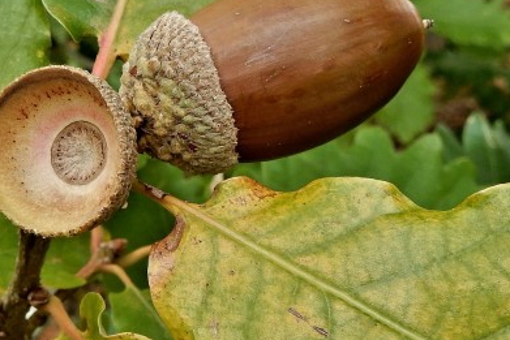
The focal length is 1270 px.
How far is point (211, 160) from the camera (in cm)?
13.6
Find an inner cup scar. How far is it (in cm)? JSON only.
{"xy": [78, 153], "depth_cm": 13.7}
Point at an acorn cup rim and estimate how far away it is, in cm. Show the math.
Position in the image: (58, 151)
Edge pixels: (54, 236), (60, 65)
Apparent size = sqrt((60 - 54)^2 + (236 - 65)^2) = 171 px
True size ≈ 1.8 cm
Distance from the camera = focal length * true size / apparent size = 1270 * 1.8 / 171 = 13.4 cm
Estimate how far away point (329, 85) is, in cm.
13.2
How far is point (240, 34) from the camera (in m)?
0.134
